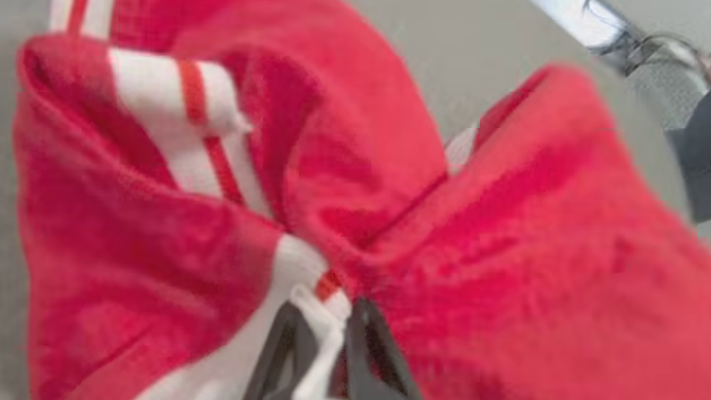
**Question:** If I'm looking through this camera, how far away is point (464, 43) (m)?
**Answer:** 0.330

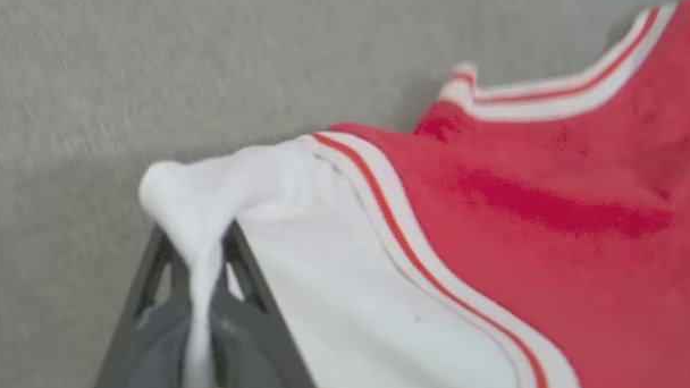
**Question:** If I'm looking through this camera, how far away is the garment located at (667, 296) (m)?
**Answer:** 0.222

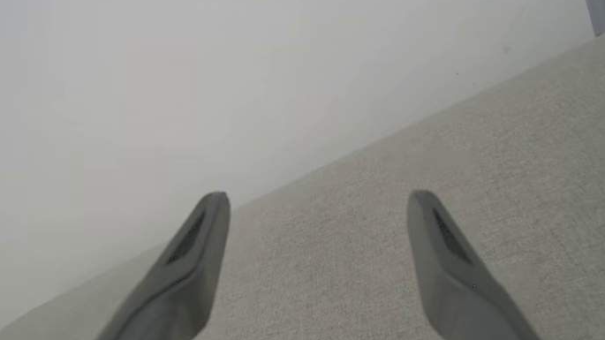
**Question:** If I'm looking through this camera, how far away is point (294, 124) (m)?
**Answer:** 0.608

